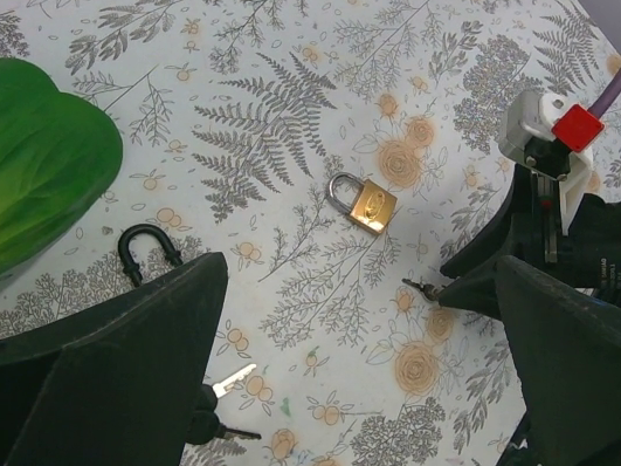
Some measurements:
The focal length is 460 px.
Where is the small silver key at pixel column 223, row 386 relative to the brass padlock in the image, left or right?
Answer: left
Direction in the image for moving the small silver key to the brass padlock? Answer up or down.
Answer: up
